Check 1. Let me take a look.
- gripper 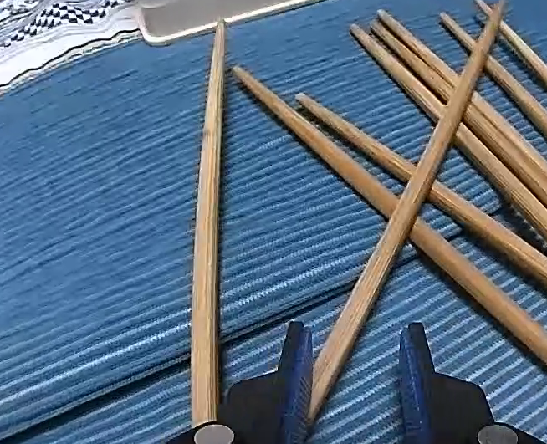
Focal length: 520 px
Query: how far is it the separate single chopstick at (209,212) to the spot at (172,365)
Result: It's about 0.048 metres.
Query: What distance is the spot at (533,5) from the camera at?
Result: Roughly 0.246 metres from the viewpoint.
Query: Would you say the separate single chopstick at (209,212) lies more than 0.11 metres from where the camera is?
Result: yes
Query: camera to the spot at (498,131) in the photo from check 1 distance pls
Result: Approximately 0.178 metres.
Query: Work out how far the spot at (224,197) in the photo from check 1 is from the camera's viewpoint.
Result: Roughly 0.182 metres from the viewpoint.
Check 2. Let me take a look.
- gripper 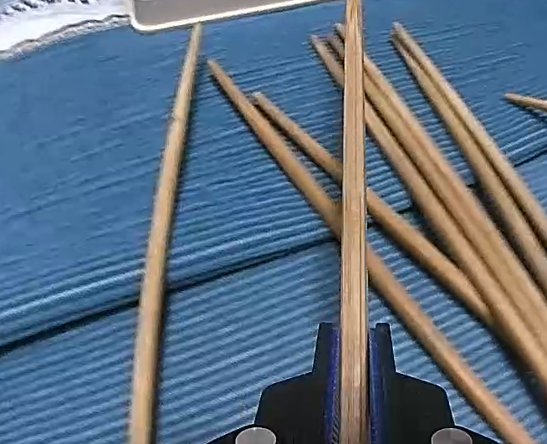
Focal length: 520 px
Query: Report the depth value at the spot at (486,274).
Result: Maybe 0.177 metres.
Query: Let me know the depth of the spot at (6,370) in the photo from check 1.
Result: Close to 0.144 metres.
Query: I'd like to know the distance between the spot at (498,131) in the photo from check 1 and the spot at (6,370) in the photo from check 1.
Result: approx 0.191 metres
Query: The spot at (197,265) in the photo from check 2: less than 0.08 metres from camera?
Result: no
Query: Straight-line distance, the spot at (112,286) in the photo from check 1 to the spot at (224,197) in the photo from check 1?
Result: Around 0.050 metres, point to point.
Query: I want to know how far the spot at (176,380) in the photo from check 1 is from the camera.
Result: Close to 0.149 metres.
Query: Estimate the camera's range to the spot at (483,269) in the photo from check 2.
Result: Roughly 0.178 metres from the viewpoint.
